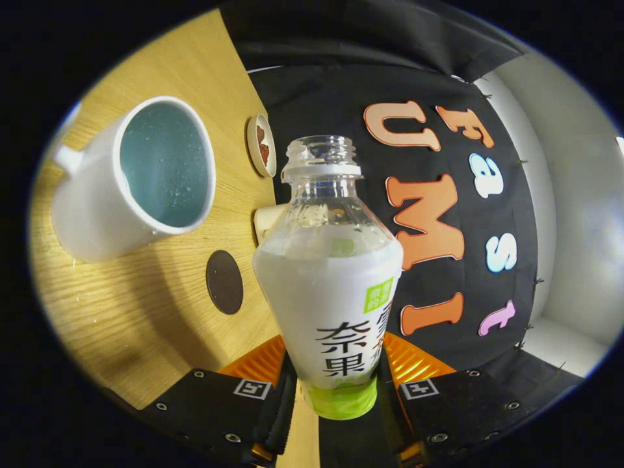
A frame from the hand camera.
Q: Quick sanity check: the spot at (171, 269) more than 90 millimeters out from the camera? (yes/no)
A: yes
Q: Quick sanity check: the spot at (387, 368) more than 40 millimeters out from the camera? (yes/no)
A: yes
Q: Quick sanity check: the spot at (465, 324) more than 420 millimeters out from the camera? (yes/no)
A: yes
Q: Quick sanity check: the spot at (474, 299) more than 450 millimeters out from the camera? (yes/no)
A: yes
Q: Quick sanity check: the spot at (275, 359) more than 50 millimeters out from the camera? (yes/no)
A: yes
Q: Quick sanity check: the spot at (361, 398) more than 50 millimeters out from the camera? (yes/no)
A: yes
